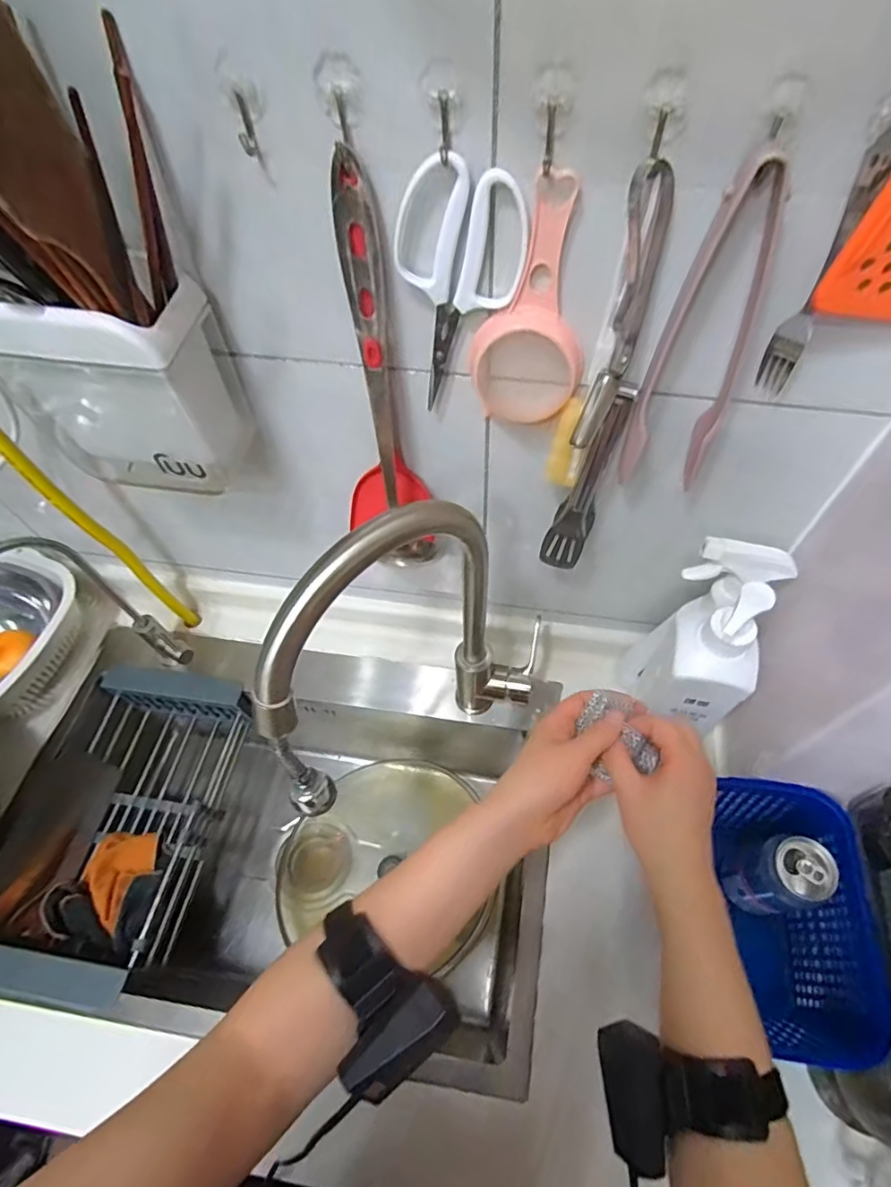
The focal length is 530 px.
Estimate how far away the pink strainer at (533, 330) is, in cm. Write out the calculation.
Edge pixels: (540, 173), (540, 424)
Physical size ≈ 17.6 cm
Apparent size = 424 − 173 = 251 px
Distance = focal length × physical size ÷ apparent size = 530 × 17.6 ÷ 251 = 37.2 cm
